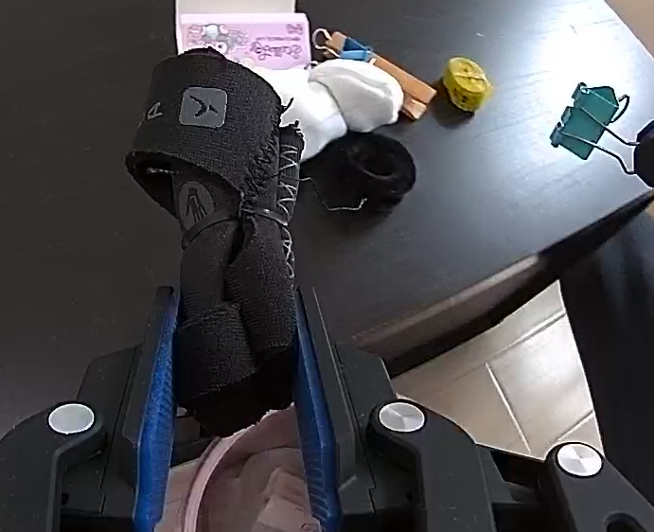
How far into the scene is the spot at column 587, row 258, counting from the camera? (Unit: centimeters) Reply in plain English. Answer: Seen from the camera, the spot at column 587, row 258 lies at a depth of 50.0 cm.
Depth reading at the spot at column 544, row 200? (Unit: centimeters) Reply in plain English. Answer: Seen from the camera, the spot at column 544, row 200 lies at a depth of 28.4 cm.
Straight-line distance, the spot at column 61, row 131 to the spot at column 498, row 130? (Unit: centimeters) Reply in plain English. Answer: The estimated distance from the spot at column 498, row 130 to the spot at column 61, row 131 is 22.0 cm.
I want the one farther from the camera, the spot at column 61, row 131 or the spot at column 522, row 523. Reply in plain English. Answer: In this photo, of the spot at column 61, row 131 and the spot at column 522, row 523, the more distant one is the spot at column 61, row 131.
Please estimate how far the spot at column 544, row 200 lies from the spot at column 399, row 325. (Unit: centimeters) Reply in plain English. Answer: The vector from the spot at column 544, row 200 to the spot at column 399, row 325 has a length of 10.8 cm.
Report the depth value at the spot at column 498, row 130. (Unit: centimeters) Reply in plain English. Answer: The spot at column 498, row 130 lies at roughly 29.7 cm from the camera.
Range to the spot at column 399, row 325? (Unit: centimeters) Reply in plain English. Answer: Seen from the camera, the spot at column 399, row 325 lies at a depth of 24.0 cm.
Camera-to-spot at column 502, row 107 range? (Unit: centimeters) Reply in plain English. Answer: The picture puts the spot at column 502, row 107 at a depth of 30.5 cm.
